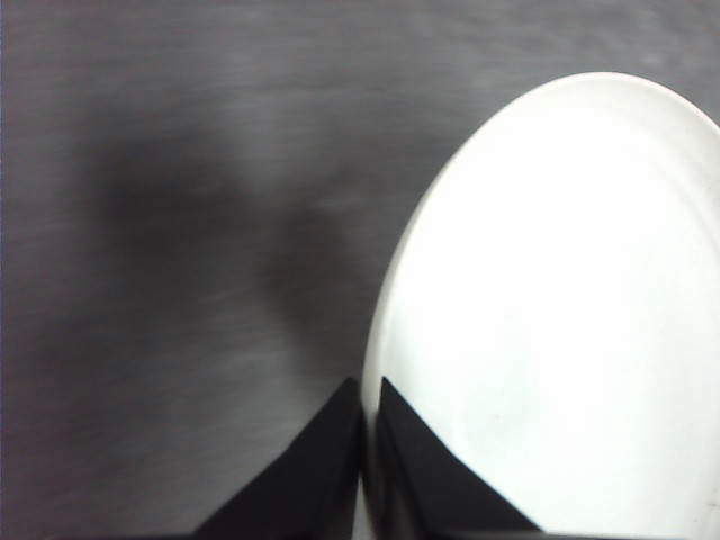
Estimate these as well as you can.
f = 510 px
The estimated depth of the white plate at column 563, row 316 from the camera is 6 inches.
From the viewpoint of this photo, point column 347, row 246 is 12 inches away.
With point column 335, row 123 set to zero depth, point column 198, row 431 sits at -3 inches.
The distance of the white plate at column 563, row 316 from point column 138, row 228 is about 8 inches.
